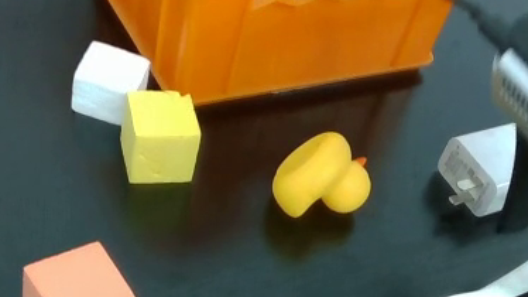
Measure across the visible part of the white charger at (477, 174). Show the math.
True size ≈ 5.3 cm
Endpoints: (477, 132), (477, 217)
Size in pixels = 217 − 132 = 85 px
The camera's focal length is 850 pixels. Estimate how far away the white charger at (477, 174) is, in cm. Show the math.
Depth = focal length × true size ÷ size in pixels = 850 × 5.3 ÷ 85 = 53.0 cm
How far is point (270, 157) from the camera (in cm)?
50.7
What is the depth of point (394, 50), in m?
0.569
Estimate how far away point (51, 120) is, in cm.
48.5
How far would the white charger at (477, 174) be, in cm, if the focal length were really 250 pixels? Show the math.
Depth = focal length × true size ÷ size in pixels = 250 × 5.3 ÷ 85 = 15.6 cm
